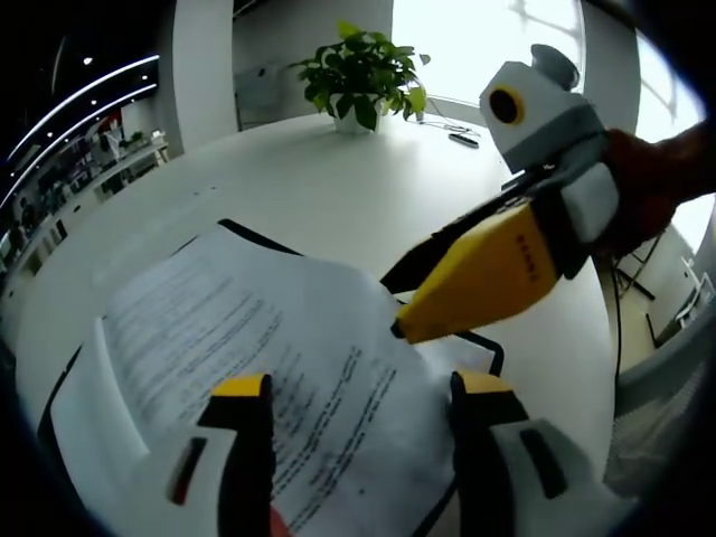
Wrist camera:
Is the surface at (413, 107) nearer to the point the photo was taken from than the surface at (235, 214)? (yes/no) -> No
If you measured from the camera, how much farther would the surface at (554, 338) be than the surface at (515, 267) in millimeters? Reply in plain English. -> Something like 92 millimeters.
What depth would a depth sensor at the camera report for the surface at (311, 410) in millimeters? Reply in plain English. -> The depth is 104 millimeters.
